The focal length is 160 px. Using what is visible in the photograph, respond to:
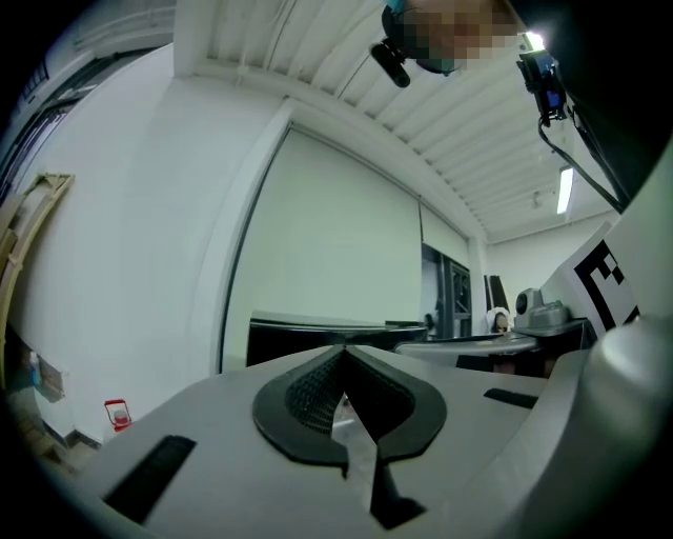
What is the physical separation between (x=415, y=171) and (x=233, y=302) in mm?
2204

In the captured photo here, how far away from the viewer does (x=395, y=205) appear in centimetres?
161.3

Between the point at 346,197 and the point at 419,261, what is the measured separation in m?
1.063

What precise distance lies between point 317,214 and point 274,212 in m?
0.302

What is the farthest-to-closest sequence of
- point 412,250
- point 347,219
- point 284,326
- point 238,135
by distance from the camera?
1. point 412,250
2. point 347,219
3. point 238,135
4. point 284,326

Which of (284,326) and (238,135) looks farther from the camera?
(238,135)

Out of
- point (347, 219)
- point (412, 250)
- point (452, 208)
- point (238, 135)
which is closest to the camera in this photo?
point (238, 135)

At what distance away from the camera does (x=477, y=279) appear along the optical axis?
2.442m

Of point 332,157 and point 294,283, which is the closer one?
point 294,283

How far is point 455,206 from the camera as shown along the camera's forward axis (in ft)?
6.988

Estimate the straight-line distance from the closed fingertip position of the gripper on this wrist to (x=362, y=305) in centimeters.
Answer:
111.5

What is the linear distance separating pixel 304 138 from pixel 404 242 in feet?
4.598

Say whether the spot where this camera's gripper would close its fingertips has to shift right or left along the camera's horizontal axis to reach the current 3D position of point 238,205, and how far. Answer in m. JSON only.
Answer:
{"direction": "left", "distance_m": 0.517}

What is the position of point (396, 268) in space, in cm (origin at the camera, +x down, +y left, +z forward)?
(-0.4, -54.9, 145.2)

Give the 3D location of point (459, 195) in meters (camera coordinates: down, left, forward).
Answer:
(-1.202, -1.940, 2.071)

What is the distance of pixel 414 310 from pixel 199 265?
1741 millimetres

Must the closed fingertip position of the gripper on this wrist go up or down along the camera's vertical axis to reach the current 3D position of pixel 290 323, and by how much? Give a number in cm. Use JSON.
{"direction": "down", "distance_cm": 3.5}

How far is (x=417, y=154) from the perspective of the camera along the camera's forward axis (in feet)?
5.246

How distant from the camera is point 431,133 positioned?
1.289 metres

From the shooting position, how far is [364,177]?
1.449 meters

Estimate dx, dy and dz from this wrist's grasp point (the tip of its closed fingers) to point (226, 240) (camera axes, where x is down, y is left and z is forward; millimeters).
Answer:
(-188, 533, 535)

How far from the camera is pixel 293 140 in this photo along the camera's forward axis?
111.7 cm

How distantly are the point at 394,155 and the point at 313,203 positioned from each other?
114.6 centimetres

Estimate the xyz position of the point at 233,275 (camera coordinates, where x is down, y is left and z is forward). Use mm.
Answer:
(32, 575, 776)

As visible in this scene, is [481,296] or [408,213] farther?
[481,296]

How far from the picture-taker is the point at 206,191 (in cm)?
62.4

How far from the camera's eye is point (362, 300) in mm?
1193
